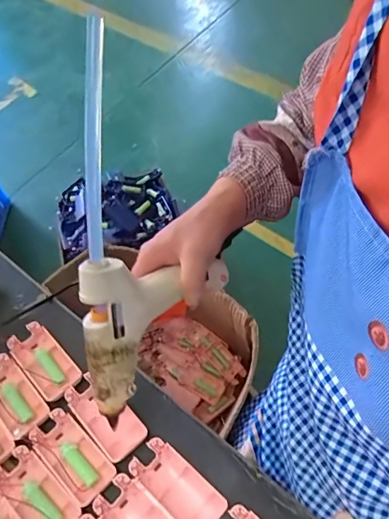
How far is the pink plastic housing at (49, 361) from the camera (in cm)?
44.1
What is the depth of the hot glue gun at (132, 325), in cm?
35.7
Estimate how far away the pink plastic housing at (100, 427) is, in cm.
41.3
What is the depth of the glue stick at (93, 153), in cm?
30.2
